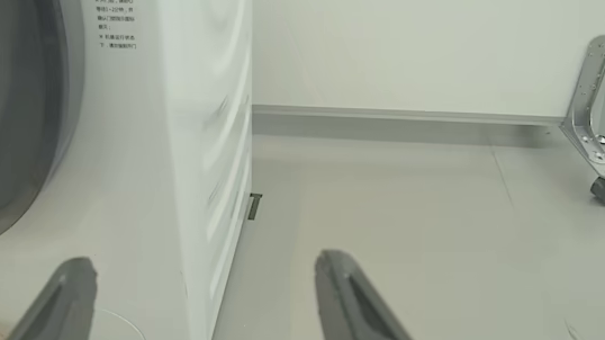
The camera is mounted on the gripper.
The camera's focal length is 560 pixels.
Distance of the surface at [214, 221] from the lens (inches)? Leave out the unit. 24.0
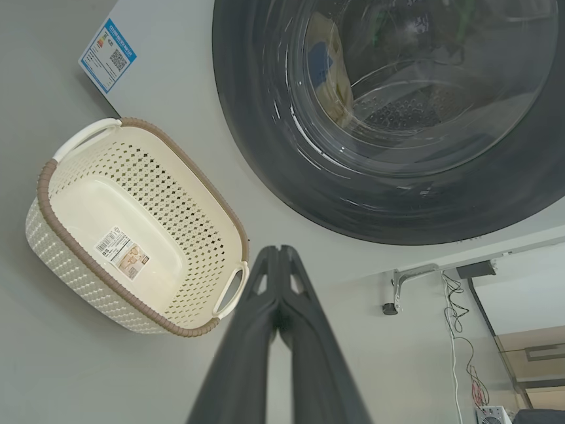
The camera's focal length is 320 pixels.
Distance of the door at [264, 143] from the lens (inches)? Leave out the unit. 18.1
